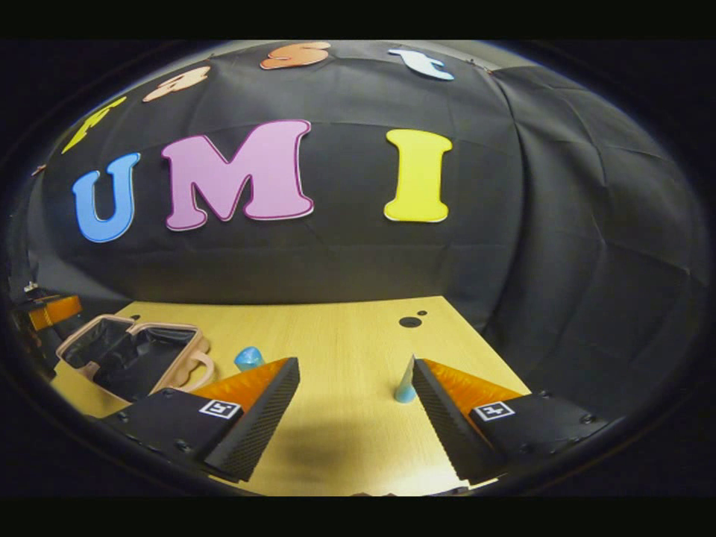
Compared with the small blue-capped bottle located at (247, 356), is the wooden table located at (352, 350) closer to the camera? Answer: No
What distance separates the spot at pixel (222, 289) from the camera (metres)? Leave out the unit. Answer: 0.537
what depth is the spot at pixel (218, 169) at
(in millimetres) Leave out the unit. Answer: 371
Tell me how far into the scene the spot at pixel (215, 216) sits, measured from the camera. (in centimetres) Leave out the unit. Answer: 42.7
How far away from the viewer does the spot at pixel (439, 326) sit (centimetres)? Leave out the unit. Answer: 49.7
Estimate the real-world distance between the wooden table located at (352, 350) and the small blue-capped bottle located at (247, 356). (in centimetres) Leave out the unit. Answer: 23.4
